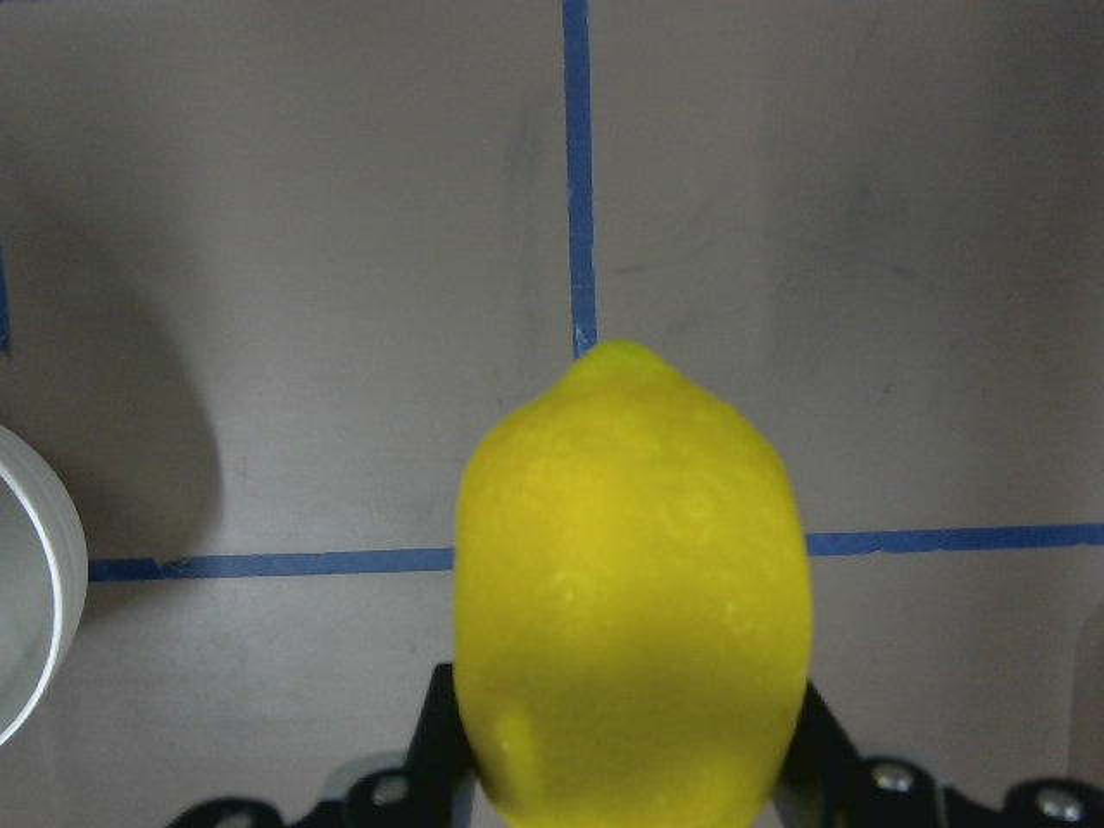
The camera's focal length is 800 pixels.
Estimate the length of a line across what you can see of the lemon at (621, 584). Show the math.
True size ≈ 5.8 cm
Opposite edges: (456, 584), (809, 584)
Size in pixels = 809 - 456 = 353 px
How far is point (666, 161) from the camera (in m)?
0.32
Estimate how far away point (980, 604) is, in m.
0.35
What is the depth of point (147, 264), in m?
0.33
